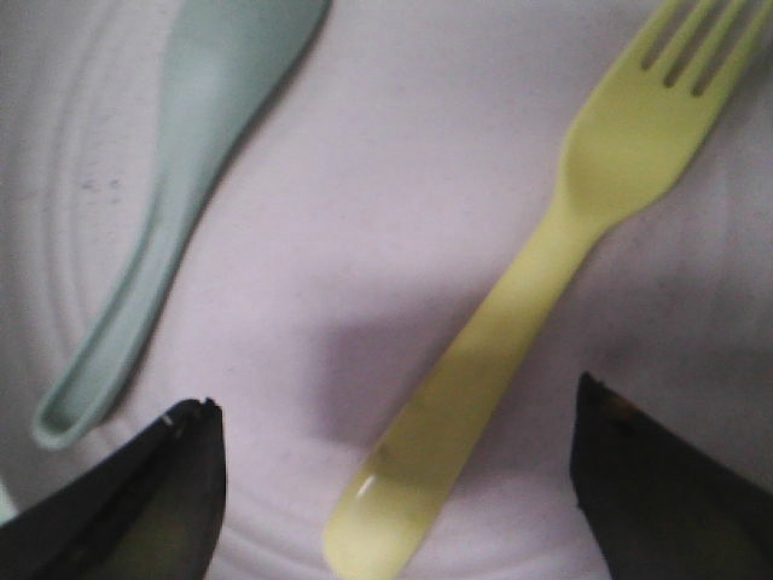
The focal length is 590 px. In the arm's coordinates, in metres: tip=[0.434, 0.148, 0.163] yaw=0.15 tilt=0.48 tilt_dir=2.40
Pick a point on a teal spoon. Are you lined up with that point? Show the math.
Teal spoon: at (232, 51)
Where the gripper would land: (434, 407)
Error right in the picture ~ -0.048 m
Error up in the picture ~ 0.090 m
Picture right, in the arm's axes = (cos(yaw), sin(yaw)) = (cos(0.15), sin(0.15)) = (0.989, 0.149)
Picture up, in the arm's axes = (-sin(yaw), cos(yaw)) = (-0.149, 0.989)
Move = error right * picture right + error up * picture up = -0.048 * (0.989, 0.149) + 0.090 * (-0.149, 0.989) = (-0.061, 0.082) m
New position = tip + move = (0.434, 0.148) + (-0.061, 0.082) = (0.373, 0.230) m
Distance to move = sqrt((-0.061)**2 + 0.082**2) = 0.102 m
Lined up (within 0.02 m)? 0.102 >= 0.02, so no
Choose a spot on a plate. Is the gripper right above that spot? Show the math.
Plate: at (371, 210)
Where the gripper would land: (434, 407)
Error right in the picture ~ -0.017 m
Error up in the picture ~ 0.049 m
Picture right, in the arm's axes = (cos(yaw), sin(yaw)) = (cos(0.15), sin(0.15)) = (0.989, 0.149)
Picture up, in the arm's axes = (-sin(yaw), cos(yaw)) = (-0.149, 0.989)
Move = error right * picture right + error up * picture up = -0.017 * (0.989, 0.149) + 0.049 * (-0.149, 0.989) = (-0.024, 0.046) m
New position = tip + move = (0.434, 0.148) + (-0.024, 0.046) = (0.410, 0.194) m
Distance to move = sqrt((-0.024)**2 + 0.046**2) = 0.052 m
Lined up (within 0.02 m)? 0.052 >= 0.02, so no
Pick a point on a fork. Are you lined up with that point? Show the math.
Fork: at (640, 127)
Where the gripper would land: (434, 407)
Error right in the picture ~ 0.048 m
Error up in the picture ~ 0.065 m
Picture right, in the arm's axes = (cos(yaw), sin(yaw)) = (cos(0.15), sin(0.15)) = (0.989, 0.149)
Picture up, in the arm's axes = (-sin(yaw), cos(yaw)) = (-0.149, 0.989)
Move = error right * picture right + error up * picture up = 0.048 * (0.989, 0.149) + 0.065 * (-0.149, 0.989) = (0.038, 0.071) m
New position = tip + move = (0.434, 0.148) + (0.038, 0.071) = (0.472, 0.219) m
Distance to move = sqrt(0.038**2 + 0.071**2) = 0.081 m
Lined up (within 0.02 m)? 0.081 >= 0.02, so no
